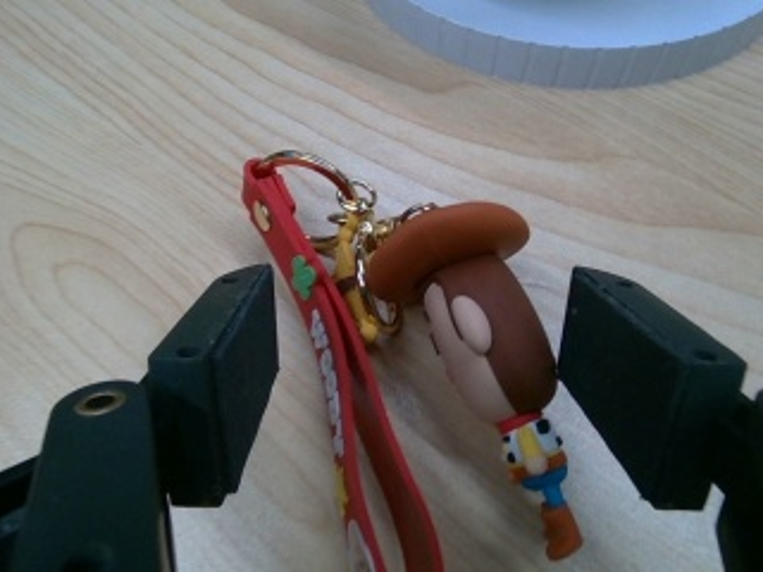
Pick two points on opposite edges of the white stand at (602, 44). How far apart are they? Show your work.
Real size ≈ 10.9 cm
Opposite edges: (416, 44), (747, 44)
Apparent size = 747 - 416 = 331 px
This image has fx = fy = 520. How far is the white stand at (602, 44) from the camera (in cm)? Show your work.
Distance from the camera = focal length · real size / apparent size = 520 · 10.9 / 331 = 17.1 cm
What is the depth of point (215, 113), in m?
0.171
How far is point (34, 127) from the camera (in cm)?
17.2
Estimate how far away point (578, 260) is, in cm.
13.9
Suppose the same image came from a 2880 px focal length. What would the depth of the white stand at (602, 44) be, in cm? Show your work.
Distance from the camera = focal length · real size / apparent size = 2880 · 10.9 / 331 = 94.8 cm
